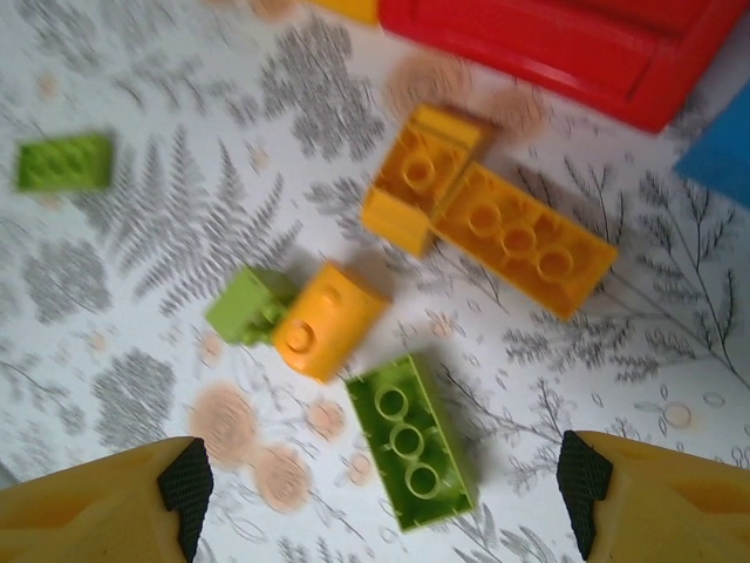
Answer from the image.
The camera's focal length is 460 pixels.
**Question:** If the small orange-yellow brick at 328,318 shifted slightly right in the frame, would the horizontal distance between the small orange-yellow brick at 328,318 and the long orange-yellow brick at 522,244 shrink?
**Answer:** yes

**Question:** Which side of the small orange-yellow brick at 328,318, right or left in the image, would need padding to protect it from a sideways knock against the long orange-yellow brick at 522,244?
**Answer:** right

